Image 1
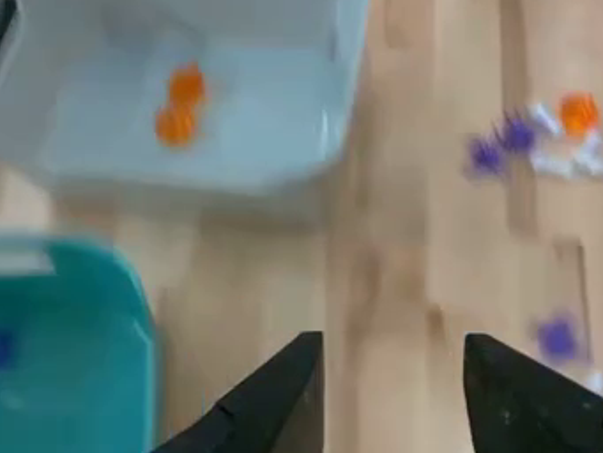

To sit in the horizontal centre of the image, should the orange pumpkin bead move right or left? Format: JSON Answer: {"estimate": "left"}
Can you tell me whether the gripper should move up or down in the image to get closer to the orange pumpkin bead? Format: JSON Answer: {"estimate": "up"}
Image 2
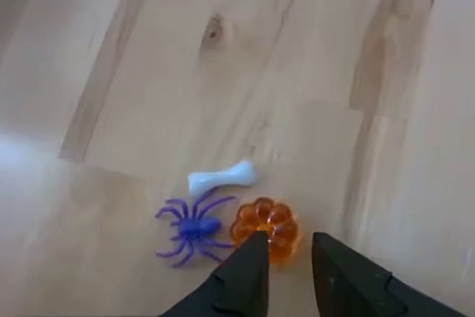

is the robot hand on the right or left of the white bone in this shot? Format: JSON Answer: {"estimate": "right"}
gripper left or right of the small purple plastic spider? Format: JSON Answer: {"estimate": "right"}
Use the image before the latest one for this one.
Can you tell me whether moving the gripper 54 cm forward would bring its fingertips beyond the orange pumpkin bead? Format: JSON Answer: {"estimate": true}
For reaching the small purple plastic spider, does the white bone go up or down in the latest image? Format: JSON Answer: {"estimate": "down"}
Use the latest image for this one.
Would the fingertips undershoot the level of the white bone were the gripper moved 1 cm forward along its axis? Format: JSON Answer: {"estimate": true}
